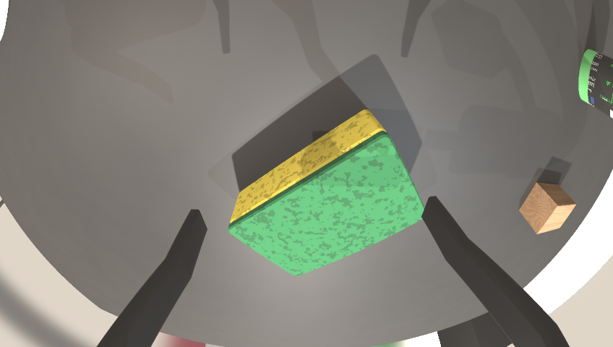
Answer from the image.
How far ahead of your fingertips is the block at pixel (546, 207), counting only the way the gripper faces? It's 2.8cm.
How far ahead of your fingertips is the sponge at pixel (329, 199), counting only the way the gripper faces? It's 3.1cm.
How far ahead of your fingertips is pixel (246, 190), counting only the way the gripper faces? It's 6.6cm.
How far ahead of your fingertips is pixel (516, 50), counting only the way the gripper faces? It's 6.4cm.
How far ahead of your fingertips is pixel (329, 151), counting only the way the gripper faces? It's 4.5cm.
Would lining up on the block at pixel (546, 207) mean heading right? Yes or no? Yes
